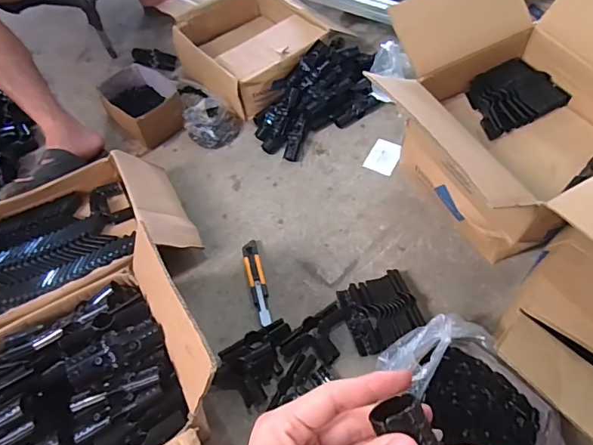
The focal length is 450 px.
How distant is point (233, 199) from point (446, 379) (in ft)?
1.861

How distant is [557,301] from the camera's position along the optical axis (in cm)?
70.6

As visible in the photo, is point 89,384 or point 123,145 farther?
point 123,145

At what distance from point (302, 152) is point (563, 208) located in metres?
0.572

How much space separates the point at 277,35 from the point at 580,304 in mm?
856

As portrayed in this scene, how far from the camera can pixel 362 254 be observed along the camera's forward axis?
91.4 centimetres

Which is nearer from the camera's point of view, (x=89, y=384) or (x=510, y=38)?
(x=89, y=384)

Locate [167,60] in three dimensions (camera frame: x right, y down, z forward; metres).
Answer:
(-0.368, -0.463, 1.270)

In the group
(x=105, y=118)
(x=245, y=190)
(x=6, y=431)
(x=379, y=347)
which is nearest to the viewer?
(x=6, y=431)

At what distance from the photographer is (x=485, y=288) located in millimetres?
854

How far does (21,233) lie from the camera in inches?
35.99

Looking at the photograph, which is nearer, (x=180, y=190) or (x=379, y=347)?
(x=379, y=347)

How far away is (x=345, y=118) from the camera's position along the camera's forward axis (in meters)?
1.124

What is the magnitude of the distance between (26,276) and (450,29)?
0.912 metres

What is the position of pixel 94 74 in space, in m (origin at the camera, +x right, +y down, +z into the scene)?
(-0.584, -0.428, 1.285)

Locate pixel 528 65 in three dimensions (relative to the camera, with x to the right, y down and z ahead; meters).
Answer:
(0.449, -0.305, 0.882)

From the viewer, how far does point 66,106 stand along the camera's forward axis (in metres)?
1.223

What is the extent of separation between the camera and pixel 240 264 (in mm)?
920

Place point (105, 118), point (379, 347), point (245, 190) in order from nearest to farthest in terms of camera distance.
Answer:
point (379, 347) → point (245, 190) → point (105, 118)

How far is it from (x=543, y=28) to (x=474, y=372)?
62.6 centimetres

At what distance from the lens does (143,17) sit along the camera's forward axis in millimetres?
1469

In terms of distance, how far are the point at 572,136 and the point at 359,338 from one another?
524 millimetres

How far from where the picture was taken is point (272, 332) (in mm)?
810
